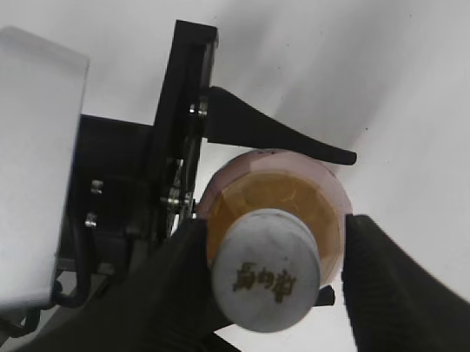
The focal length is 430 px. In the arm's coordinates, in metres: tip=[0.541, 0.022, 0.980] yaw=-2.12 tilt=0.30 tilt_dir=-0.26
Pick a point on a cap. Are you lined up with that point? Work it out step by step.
Cap: pixel (263, 282)
Spot straight below the gripper: (275, 248)
Error right in the picture: about -0.003 m
Error up in the picture: about -0.007 m
Picture right, in the arm's axes = (cos(yaw), sin(yaw)) = (cos(-2.12), sin(-2.12)) = (-0.522, -0.853)
Picture up, in the arm's axes = (-sin(yaw), cos(yaw)) = (0.853, -0.522)
Move = error right * picture right + error up * picture up = -0.003 * (-0.522, -0.853) + (-0.007) * (0.853, -0.522) = (-0.004, 0.006) m
Target = tip + move = (0.541, 0.022) + (-0.004, 0.006) = (0.537, 0.028) m
Length of the move = sqrt((-0.004)^2 + 0.006^2) = 0.007 m
Lined up (within 0.02 m)? 0.007 < 0.02, so yes
